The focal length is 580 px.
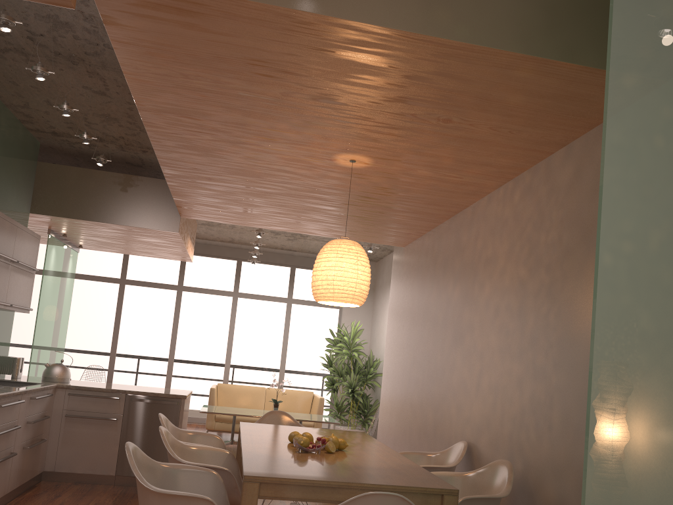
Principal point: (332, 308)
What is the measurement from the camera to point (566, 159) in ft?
11.4

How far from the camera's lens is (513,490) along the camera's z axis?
3.67 metres

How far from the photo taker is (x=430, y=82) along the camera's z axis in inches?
114

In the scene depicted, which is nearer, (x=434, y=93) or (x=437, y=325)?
(x=434, y=93)

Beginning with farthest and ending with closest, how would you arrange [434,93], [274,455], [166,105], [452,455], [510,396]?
[452,455] → [510,396] → [166,105] → [274,455] → [434,93]

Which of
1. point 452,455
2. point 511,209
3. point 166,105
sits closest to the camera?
point 166,105

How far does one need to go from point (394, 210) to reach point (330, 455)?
8.73 feet

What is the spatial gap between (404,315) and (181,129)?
3.46 meters

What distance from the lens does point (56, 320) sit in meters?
7.67

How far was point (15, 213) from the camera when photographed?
19.1 ft

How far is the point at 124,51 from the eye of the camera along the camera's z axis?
114 inches

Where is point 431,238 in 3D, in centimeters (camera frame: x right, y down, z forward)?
(101, -71, 588)

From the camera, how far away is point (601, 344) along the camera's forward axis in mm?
1375

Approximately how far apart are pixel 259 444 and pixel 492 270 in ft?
7.03

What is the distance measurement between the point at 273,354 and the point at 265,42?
8.52 meters

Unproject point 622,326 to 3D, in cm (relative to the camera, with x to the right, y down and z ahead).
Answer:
(69, 4, 139)

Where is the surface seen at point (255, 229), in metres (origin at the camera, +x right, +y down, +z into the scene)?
(-1.26, -1.30, 9.49)

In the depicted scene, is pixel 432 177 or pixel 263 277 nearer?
pixel 432 177

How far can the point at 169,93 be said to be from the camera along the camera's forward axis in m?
3.33

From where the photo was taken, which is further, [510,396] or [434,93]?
[510,396]

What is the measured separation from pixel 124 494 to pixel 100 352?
574 cm

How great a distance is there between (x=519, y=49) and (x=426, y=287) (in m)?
3.41

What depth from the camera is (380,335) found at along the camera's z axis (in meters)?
10.4
